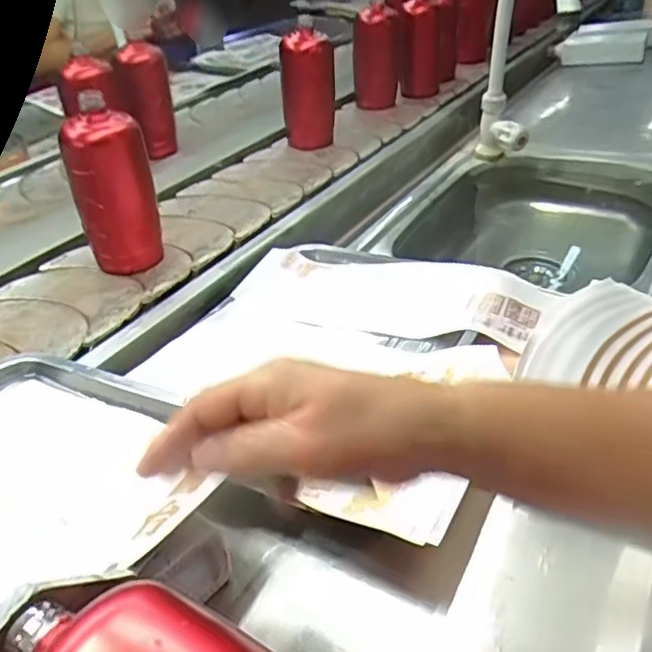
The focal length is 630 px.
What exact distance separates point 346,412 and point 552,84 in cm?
160.7

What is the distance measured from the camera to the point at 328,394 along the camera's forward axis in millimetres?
270

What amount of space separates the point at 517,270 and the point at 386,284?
23.1 cm

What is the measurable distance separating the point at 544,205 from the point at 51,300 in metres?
0.665

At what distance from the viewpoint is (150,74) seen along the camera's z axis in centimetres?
97.2

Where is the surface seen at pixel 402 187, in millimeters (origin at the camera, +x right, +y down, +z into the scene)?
(125, -226, 1030)

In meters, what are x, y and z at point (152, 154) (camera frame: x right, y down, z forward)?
(-0.287, -0.284, 1.038)

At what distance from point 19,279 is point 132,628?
0.578 m

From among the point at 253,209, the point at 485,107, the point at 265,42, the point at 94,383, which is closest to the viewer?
the point at 94,383

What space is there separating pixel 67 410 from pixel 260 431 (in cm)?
26.3

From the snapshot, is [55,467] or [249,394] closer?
[249,394]

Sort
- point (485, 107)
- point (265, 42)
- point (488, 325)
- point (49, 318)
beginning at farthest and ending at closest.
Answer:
point (265, 42)
point (485, 107)
point (49, 318)
point (488, 325)

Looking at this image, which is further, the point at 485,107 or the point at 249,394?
the point at 485,107

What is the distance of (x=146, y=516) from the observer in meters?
0.374

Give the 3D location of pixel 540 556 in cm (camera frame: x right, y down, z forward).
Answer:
(13.0, 14.0, 38.2)

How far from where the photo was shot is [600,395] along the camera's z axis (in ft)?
0.955

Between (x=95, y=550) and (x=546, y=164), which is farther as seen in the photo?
(x=546, y=164)

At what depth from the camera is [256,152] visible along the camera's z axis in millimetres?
1056

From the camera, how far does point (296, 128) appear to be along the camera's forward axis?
107.5 centimetres

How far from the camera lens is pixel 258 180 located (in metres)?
0.945

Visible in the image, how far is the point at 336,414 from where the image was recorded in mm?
264

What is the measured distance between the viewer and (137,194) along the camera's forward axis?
0.685 meters

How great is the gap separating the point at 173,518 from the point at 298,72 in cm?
83.6
